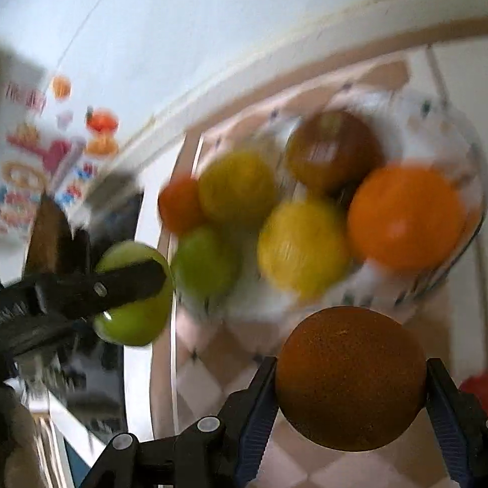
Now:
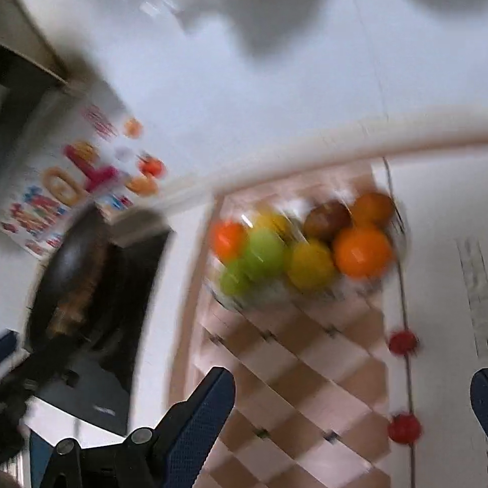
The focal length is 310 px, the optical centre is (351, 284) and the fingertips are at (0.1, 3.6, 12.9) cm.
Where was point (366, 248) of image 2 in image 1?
[409, 203]
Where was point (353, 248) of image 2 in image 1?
[384, 205]
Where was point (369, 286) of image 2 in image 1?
[422, 279]
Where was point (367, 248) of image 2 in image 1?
[410, 203]
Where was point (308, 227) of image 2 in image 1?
[299, 167]
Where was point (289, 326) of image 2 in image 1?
[289, 345]
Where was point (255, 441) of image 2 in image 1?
out of view
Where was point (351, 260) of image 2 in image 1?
[382, 228]
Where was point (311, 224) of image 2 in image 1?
[303, 162]
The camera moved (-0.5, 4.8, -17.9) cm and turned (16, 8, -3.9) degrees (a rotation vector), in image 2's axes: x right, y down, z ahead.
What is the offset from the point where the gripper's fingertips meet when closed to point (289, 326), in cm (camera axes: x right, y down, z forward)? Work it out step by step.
Match in image 1: (289, 345)
Lens distortion: small
Corrected for the turn = (289, 345) rotated by (-16, -8, 3.9) degrees = (225, 441)
Disparity in y = 441 - 326 = 115 px
Pixels from centre = 441 - 284 = 157 px
Depth = (focal length * move down - pixels from centre * move ahead) / disparity = (310 * 4.8 - 157 * (-17.9)) / 115 = (1488 - (-2810.3)) / 115 = 4298.3 / 115 = 37.4 cm
Right of the camera = (x - centre x) * depth / focal length = (289 - 351) * 37.4 / 310 = -7.5 cm
Down from the camera = (y - centre y) * depth / focal length = (326 - 284) * 37.4 / 310 = 5.1 cm
Offset = (right, down, depth) - fingertips = (-7.5, 5.1, 37.4) - (0.1, 3.6, 12.9) = (-7.6, 1.5, 24.5) cm
Between the fingers? no
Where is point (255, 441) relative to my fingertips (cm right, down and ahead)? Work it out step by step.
Match in image 1: out of view, so can't triangulate
Estimated depth: about 31.4 cm
Right of the camera: about -11.1 cm
Down from the camera: about 18.2 cm
Offset = (right, down, depth) - fingertips = (-11.1, 18.2, 31.4) - (0.1, 3.6, 12.9) = (-11.2, 14.6, 18.5) cm
Between the fingers? no
